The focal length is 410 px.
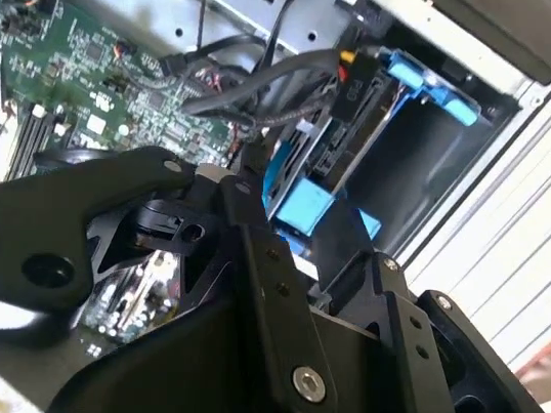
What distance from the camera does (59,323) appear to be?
62 millimetres

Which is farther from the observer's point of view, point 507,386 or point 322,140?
point 322,140

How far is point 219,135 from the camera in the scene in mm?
341

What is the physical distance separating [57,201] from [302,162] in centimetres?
15.4

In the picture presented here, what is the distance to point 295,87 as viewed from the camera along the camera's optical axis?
1.105 feet

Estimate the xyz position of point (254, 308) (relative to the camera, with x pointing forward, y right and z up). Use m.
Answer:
(0.075, -0.004, -0.019)

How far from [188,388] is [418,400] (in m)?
0.040

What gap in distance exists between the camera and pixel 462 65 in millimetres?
175

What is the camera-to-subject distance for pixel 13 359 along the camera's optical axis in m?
0.059

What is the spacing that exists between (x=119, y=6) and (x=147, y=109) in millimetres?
81

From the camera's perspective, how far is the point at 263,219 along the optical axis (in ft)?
0.359

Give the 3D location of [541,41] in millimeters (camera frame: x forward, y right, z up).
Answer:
(165, 110, 68)

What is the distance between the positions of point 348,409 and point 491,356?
48 mm

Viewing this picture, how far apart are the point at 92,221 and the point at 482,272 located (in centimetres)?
40.6

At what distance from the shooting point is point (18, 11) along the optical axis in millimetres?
308

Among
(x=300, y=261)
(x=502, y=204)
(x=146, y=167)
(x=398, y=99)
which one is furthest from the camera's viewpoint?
(x=502, y=204)

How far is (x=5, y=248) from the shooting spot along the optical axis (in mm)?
63

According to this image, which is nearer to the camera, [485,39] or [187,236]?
[187,236]

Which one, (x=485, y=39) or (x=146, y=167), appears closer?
(x=146, y=167)

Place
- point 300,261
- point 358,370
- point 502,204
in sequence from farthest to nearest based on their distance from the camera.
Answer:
point 502,204, point 300,261, point 358,370

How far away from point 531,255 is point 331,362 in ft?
1.285

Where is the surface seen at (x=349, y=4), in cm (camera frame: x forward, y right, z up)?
(19.3, 3.6, 9.7)

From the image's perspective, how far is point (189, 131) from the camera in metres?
0.341
